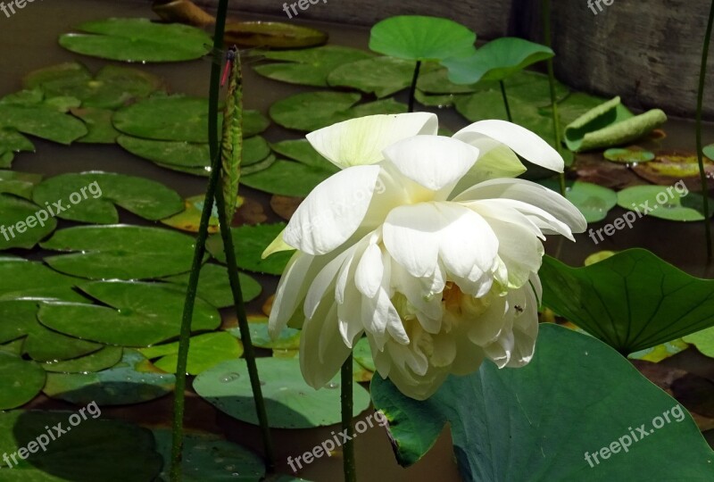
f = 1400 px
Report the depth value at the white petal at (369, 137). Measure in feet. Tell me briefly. I'd say 3.0 ft.
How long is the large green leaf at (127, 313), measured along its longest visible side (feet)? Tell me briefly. Approximately 0.6 ft.
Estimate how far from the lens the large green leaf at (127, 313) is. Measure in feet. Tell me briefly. Around 5.0 ft.
